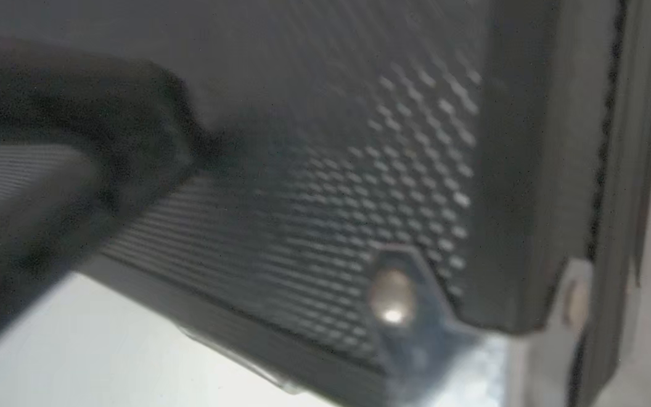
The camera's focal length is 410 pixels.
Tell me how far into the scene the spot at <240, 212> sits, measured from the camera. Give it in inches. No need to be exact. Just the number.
3

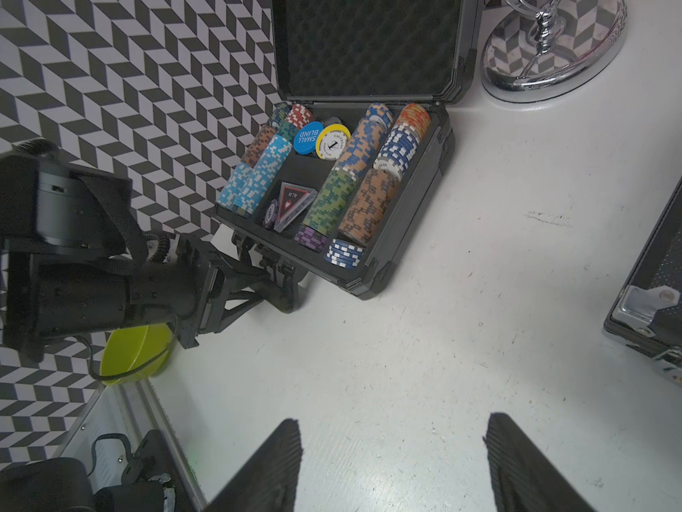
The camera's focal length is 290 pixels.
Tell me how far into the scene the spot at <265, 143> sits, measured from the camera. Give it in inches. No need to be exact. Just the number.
18

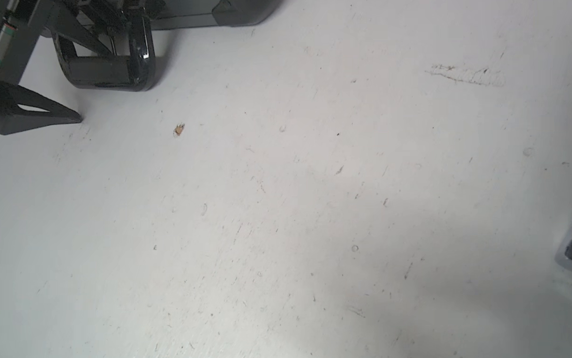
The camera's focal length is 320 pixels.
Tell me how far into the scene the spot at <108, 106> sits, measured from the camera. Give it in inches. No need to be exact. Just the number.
12

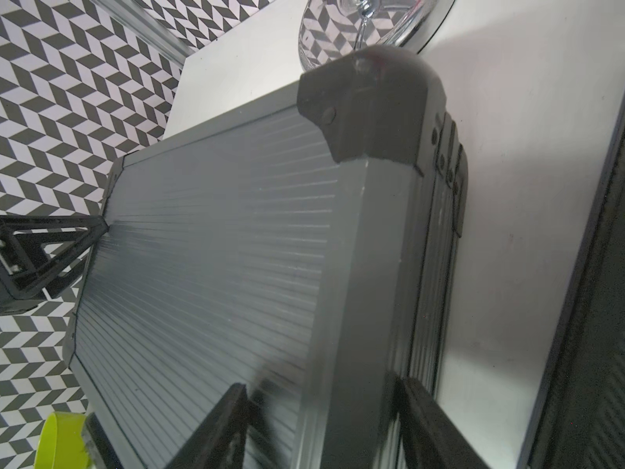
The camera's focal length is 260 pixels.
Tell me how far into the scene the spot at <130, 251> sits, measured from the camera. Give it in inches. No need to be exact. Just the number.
8

